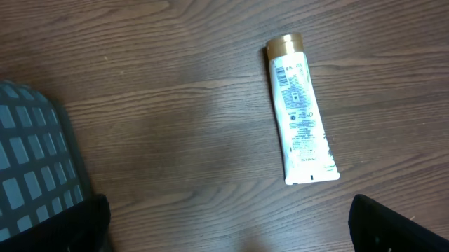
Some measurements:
Should the hand be moved left or right to match up with the gold cap? -> Right.
After a 0.1 meters push forward along its pointing axis, is the end effector still shy of the gold cap? Reply YES or NO. -> YES.
